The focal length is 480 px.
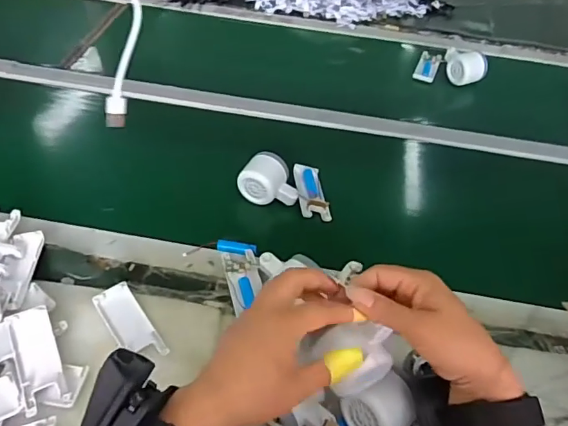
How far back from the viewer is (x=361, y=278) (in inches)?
15.83

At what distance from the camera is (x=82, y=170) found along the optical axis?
2.533 ft

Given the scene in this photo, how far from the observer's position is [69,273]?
0.56 metres

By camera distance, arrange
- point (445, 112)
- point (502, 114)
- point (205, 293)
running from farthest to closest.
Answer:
point (502, 114)
point (445, 112)
point (205, 293)

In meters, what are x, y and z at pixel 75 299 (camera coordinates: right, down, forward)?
(-0.232, 0.096, 0.534)

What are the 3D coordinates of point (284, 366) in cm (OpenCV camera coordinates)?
(0.0, 11.1, 34.5)

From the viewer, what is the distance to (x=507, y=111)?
1.60 metres

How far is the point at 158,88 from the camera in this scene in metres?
0.81

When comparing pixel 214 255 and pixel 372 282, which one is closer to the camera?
pixel 372 282

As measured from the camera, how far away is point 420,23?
43.65 inches

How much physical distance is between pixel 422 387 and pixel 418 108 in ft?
2.15

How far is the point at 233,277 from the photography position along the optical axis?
56.4 cm

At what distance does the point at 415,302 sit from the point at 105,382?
0.23m

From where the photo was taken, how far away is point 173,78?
1.10 metres

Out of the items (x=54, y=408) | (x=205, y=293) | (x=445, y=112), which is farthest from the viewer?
(x=445, y=112)

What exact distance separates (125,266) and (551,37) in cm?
132.9

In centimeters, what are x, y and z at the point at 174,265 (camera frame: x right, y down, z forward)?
(-13.5, 6.4, 58.8)

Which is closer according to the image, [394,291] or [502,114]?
[394,291]

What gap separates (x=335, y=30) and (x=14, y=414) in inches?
35.51

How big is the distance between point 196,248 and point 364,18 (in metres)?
0.73

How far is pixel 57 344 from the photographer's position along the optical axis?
48.7 centimetres

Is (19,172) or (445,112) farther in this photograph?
(445,112)

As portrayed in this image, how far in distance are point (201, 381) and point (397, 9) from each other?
1010mm
